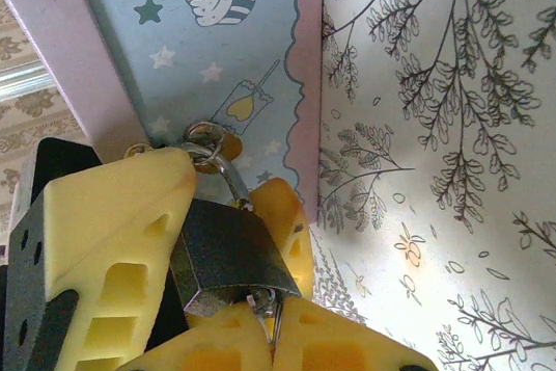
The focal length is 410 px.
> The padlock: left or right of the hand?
left
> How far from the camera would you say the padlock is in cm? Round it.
9 centimetres
